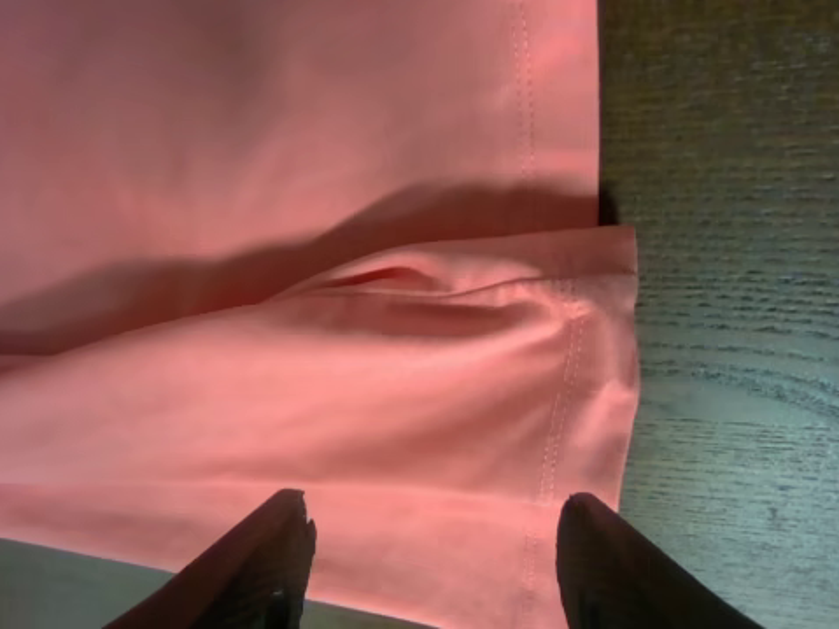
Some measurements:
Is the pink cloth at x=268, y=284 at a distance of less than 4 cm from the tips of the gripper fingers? No.
